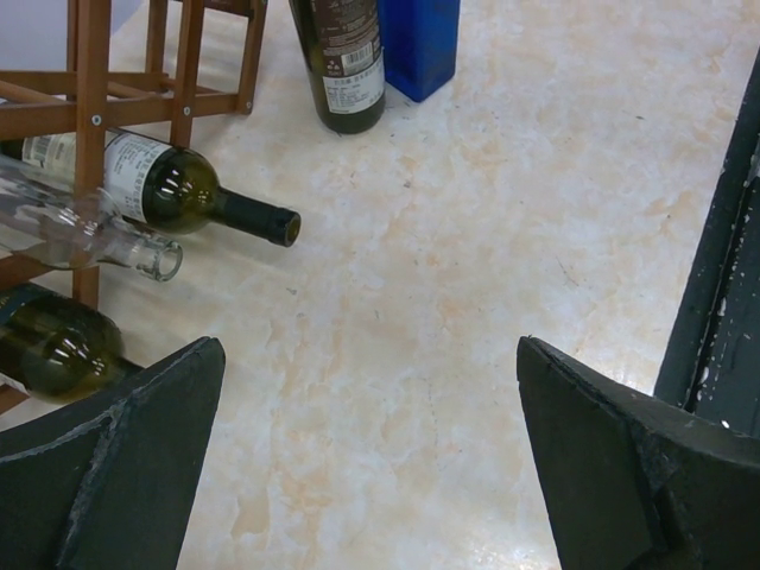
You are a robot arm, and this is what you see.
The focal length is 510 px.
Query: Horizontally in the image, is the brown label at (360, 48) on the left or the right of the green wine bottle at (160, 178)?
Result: right
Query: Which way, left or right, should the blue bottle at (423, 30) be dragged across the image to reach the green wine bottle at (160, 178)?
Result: left
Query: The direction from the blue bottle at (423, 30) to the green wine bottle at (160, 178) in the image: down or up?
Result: down
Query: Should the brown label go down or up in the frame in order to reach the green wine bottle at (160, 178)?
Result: down
